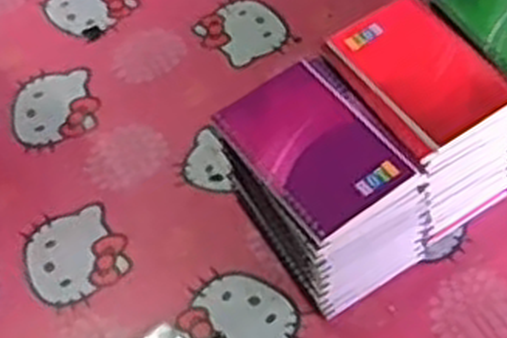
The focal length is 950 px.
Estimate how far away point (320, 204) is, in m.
0.634
